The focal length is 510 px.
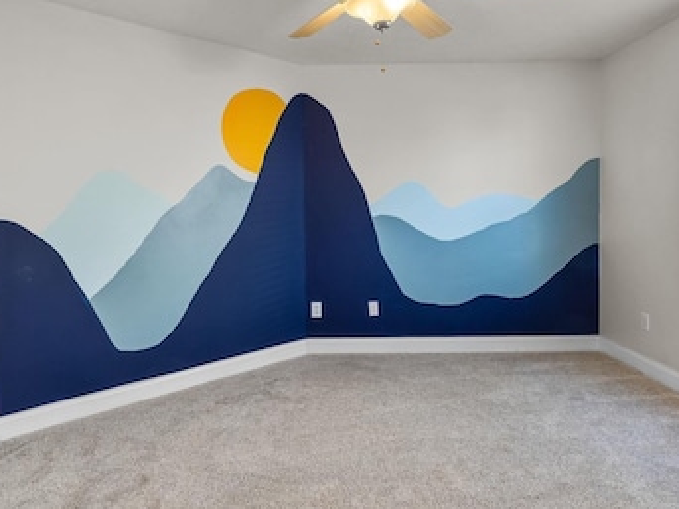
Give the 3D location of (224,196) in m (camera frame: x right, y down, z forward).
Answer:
(-0.83, -0.43, 3.55)

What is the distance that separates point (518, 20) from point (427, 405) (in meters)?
2.40

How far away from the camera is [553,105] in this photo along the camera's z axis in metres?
4.03

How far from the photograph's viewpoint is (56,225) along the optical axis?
9.08ft

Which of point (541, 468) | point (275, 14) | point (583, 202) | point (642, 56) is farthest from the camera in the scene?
point (583, 202)

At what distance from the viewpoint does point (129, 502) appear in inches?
82.0

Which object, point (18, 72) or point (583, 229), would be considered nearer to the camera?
point (18, 72)

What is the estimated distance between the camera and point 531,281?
4.17 meters

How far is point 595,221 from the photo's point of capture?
13.6 ft

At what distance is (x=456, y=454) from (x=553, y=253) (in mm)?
2232

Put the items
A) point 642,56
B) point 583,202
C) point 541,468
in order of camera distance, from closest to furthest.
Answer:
point 541,468 → point 642,56 → point 583,202

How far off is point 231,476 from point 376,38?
2.73m

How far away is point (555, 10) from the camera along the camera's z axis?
2897 mm

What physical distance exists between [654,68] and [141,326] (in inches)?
147

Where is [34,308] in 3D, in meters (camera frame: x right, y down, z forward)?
(-1.68, 0.29, 2.73)

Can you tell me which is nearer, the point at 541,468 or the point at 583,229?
the point at 541,468

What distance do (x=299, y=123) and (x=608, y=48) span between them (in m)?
2.36

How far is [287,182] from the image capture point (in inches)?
155

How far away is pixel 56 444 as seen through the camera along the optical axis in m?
2.58

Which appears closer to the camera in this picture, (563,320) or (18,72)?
(18,72)

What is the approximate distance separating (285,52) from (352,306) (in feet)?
6.74

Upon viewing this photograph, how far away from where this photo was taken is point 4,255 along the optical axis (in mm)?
2591

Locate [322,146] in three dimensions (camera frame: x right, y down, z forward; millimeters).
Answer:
(-143, -892, 4042)
